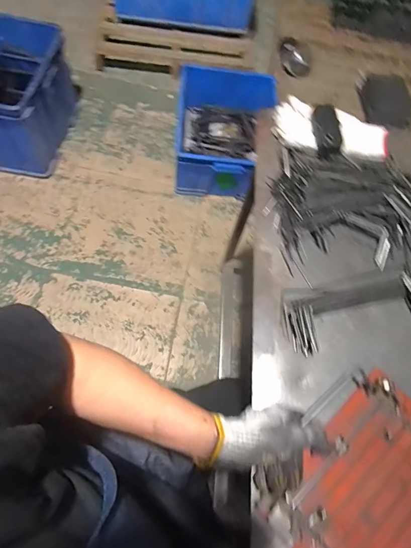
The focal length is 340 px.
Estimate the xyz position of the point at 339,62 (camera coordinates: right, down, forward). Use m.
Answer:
(0.672, -1.059, 1.704)

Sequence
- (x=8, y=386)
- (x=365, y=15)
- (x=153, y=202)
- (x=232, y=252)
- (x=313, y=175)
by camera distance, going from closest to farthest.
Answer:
(x=8, y=386)
(x=313, y=175)
(x=232, y=252)
(x=153, y=202)
(x=365, y=15)

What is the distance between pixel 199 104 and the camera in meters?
1.582

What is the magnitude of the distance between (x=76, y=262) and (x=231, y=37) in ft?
4.670

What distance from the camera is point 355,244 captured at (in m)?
0.572

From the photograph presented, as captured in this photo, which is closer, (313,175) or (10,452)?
(10,452)

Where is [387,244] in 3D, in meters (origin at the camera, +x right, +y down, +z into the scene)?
(0.302, -0.050, 0.566)

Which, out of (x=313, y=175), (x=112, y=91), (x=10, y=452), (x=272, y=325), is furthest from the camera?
(x=112, y=91)

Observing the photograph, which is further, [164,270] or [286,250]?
[164,270]

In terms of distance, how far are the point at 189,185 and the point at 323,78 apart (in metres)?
0.942

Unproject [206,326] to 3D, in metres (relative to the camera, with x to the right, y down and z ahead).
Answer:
(0.003, 0.189, 1.229)

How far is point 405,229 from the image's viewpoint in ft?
1.862

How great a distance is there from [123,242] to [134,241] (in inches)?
1.60

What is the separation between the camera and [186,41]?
178.1 centimetres

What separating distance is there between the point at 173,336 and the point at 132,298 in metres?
0.204

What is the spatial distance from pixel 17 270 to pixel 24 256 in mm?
59

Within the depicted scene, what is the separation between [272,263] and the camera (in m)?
0.547

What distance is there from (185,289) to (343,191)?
31.18 inches

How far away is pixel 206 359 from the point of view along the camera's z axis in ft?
3.853

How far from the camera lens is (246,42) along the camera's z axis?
179.2 centimetres

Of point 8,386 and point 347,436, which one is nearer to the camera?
point 8,386

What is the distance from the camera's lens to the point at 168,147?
62.55 inches

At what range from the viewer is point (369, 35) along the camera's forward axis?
1.833 meters
